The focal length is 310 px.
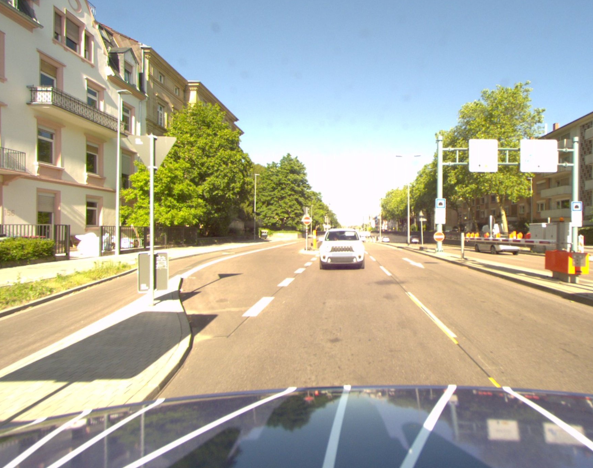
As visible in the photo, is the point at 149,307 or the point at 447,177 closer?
the point at 149,307

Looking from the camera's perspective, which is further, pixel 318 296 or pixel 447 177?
pixel 447 177

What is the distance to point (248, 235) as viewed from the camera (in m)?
40.2

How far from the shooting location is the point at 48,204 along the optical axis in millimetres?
20445

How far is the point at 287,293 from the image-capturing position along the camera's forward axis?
8.23 metres

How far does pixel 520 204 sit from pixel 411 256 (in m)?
38.0

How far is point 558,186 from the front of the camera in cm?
3312

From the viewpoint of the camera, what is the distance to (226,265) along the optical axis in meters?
15.3

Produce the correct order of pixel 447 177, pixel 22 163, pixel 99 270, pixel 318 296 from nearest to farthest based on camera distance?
1. pixel 318 296
2. pixel 99 270
3. pixel 22 163
4. pixel 447 177

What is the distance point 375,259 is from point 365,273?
6.41 m

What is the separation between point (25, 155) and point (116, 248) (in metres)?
6.73

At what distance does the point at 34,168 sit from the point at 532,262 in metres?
27.6

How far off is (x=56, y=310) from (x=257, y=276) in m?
5.47

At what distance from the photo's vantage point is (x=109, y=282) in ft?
35.0

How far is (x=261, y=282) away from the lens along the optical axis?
10.3 metres

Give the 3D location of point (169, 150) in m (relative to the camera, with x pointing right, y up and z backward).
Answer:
(-2.29, 1.57, -6.28)

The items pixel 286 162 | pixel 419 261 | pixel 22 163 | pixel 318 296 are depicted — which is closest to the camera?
pixel 318 296

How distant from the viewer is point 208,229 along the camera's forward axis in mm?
32397

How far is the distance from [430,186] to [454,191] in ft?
30.6

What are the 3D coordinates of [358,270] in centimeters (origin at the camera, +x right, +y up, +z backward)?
(271, -154, -1276)

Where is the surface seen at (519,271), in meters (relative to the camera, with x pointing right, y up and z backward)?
(8.16, -1.38, -10.13)

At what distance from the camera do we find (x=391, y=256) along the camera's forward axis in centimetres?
1932

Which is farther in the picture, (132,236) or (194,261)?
(132,236)
